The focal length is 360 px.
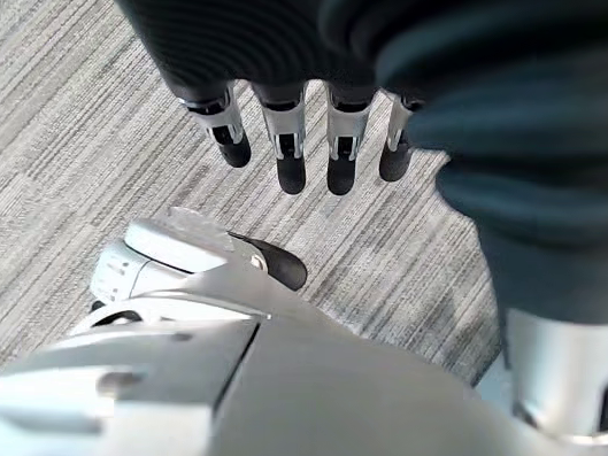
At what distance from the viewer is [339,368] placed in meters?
0.10

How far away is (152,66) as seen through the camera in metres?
0.55

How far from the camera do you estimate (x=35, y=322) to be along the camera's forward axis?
508mm

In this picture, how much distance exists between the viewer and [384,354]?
105 millimetres

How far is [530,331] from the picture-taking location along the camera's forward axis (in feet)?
0.23

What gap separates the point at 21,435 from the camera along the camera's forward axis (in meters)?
0.08

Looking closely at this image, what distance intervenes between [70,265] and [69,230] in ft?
0.16

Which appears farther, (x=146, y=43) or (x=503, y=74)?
(x=146, y=43)

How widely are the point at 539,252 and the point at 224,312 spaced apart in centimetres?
10.5

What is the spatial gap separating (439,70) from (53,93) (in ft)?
2.10

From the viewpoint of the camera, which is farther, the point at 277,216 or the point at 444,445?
the point at 277,216

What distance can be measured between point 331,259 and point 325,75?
46.1cm

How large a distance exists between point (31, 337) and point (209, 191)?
315mm

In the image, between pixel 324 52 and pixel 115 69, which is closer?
pixel 324 52

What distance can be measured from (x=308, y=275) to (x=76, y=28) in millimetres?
487

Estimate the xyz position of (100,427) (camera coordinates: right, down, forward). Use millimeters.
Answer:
(-44, 44, 78)

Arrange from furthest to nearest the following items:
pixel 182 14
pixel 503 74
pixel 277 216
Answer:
pixel 277 216, pixel 182 14, pixel 503 74

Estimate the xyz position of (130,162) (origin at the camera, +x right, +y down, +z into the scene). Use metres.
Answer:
(-0.247, -0.092, 0.538)

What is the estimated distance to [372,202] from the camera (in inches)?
21.69

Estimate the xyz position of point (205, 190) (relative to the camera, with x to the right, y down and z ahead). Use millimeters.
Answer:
(-143, -54, 537)

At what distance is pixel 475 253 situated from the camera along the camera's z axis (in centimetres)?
56.0

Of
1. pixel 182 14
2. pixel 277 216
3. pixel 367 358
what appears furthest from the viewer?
pixel 277 216

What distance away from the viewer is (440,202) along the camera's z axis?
0.56 meters
